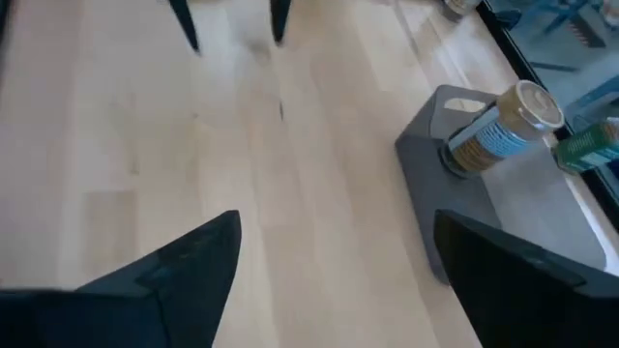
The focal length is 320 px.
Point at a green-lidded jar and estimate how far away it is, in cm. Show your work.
Location: (587, 150)
Endpoints: (583, 130), (598, 166)
Size in the image = sqrt((598 - 583)^2 + (166 - 130)^2) = 39 px
Actual size: about 5.7 cm
Distance from the camera = focal length * actual size / size in the image = 320 * 5.7 / 39 = 46.8 cm
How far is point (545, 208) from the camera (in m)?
0.34
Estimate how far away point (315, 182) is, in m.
0.31
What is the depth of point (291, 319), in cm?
24.5
